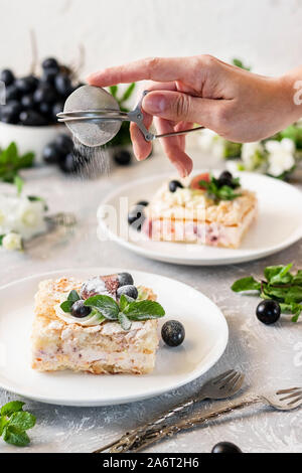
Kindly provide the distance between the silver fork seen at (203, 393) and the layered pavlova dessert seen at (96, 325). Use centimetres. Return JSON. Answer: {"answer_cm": 9.2}
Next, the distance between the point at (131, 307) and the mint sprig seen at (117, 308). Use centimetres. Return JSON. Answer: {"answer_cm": 1.1}
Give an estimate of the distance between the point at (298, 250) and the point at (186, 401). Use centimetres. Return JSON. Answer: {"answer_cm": 28.2}
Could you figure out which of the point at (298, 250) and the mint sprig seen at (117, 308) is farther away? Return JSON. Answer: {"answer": "point at (298, 250)"}
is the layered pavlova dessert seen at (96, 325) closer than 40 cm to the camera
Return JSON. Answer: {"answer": false}
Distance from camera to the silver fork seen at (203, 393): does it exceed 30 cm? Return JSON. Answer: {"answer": true}
